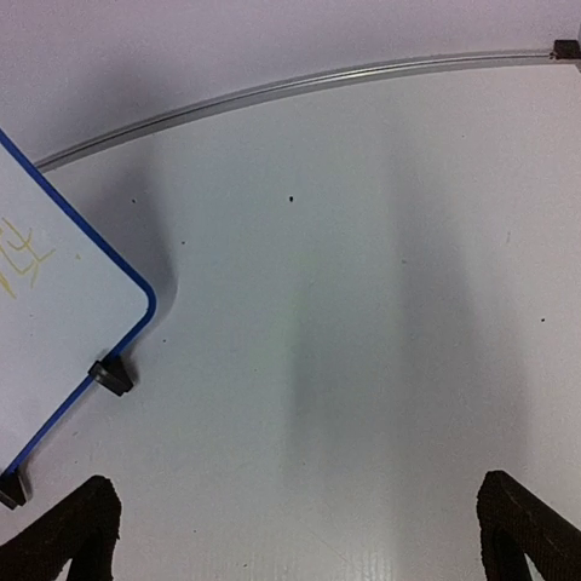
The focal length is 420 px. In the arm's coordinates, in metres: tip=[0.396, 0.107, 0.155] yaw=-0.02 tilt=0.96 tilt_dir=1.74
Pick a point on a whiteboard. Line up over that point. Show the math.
Whiteboard: pixel (29, 297)
Where the gripper would land: (373, 491)
Error right in the picture ≈ -0.211 m
Error up in the picture ≈ 0.115 m
Picture right, in the arm's axes = (cos(yaw), sin(yaw)) = (cos(-0.02), sin(-0.02)) = (1.000, -0.020)
Picture up, in the arm's axes = (-sin(yaw), cos(yaw)) = (0.020, 1.000)
Move = error right × picture right + error up × picture up = -0.211 × (1.000, -0.020) + 0.115 × (0.020, 1.000) = (-0.209, 0.119) m
Goal = tip + move = (0.396, 0.107) + (-0.209, 0.119) = (0.187, 0.226) m
Length of the move = √((-0.209)² + 0.119²) = 0.241 m
Lined up to begin with (within 0.02 m)? 0.241 ≥ 0.02, so no
